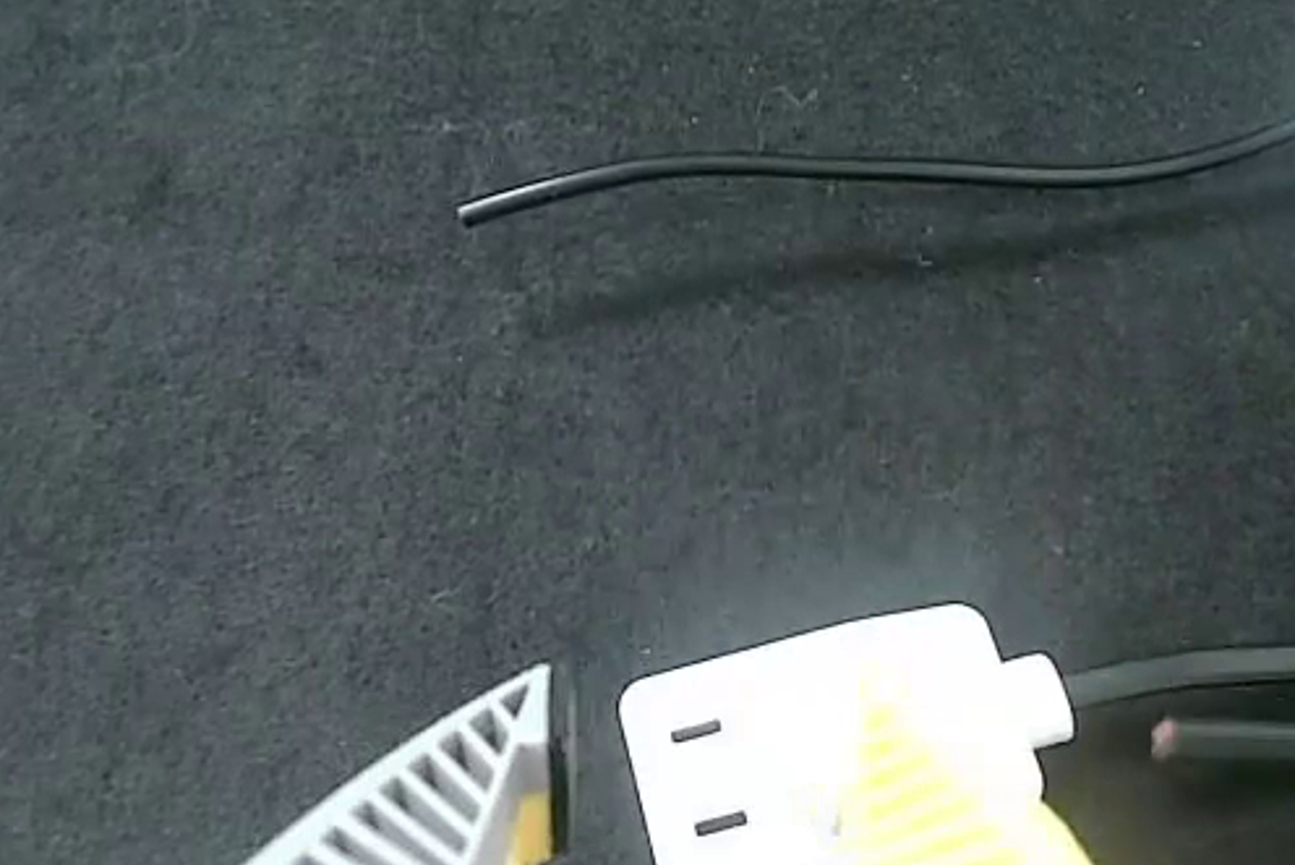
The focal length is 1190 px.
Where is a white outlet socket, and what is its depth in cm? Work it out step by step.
Location: (742, 782)
Opposite edges: (640, 802), (1064, 689)
Size in the image = sqrt((1064 - 640)^2 + (802 - 689)^2) = 439 px
Actual size: about 5.0 cm
Depth = focal length * actual size / size in the image = 1190 * 5.0 / 439 = 13.6 cm
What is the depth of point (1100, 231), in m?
0.184
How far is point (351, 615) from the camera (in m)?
0.177
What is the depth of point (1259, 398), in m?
0.174
